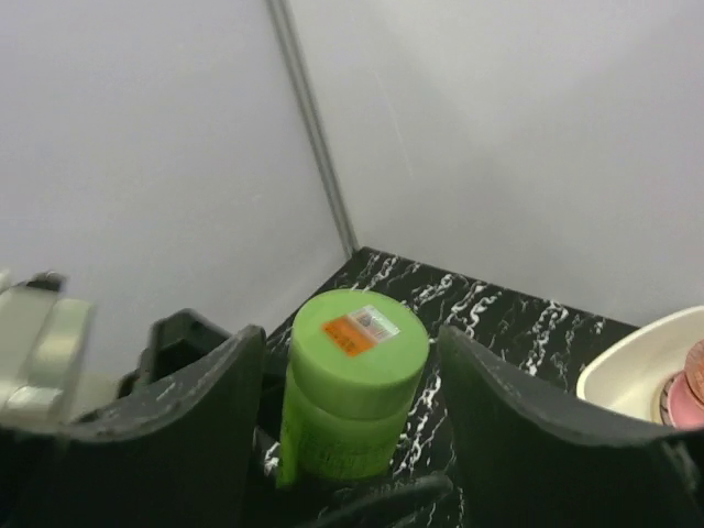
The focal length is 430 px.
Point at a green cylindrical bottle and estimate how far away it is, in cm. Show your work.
Location: (358, 341)
Endpoints: (343, 479), (366, 292)
Apparent size = √((366 − 343)² + (479 − 292)²) = 188 px
Physical size ≈ 7.0 cm
Depth = focal length × physical size / apparent size = 430 × 7.0 / 188 = 16.0 cm
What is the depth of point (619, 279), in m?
0.74
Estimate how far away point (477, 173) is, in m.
0.78
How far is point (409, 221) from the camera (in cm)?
98.0
